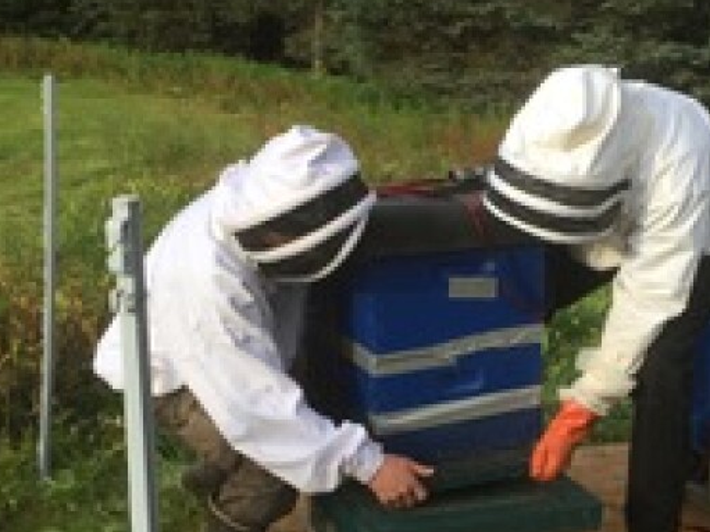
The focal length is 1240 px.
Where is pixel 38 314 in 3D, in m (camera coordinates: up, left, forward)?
(-0.20, 1.31, 5.26)

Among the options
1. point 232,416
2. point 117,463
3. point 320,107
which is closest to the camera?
point 232,416

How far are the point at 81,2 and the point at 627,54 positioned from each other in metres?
15.4

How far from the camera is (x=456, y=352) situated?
134 inches

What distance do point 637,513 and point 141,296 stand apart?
2.05m

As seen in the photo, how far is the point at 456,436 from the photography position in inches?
137

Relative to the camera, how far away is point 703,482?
4.25 m

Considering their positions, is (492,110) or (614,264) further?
(492,110)

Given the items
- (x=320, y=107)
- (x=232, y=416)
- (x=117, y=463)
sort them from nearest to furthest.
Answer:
1. (x=232, y=416)
2. (x=117, y=463)
3. (x=320, y=107)

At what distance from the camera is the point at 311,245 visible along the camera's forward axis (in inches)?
120

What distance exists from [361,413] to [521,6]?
14.5 metres

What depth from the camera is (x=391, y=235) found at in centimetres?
325

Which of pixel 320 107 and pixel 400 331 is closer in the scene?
pixel 400 331

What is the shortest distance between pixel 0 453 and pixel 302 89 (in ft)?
46.7

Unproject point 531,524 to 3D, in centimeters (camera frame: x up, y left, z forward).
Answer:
(-73, -50, 345)

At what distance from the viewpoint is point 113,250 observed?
2.07 m

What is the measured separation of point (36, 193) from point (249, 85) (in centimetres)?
902

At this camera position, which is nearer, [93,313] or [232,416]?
[232,416]

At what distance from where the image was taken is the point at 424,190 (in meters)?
3.66

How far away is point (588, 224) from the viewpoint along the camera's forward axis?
125 inches

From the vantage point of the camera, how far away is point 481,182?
3.78 meters

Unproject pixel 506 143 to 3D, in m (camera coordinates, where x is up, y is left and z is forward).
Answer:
(0.32, -0.40, 3.24)

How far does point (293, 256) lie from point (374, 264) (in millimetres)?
287
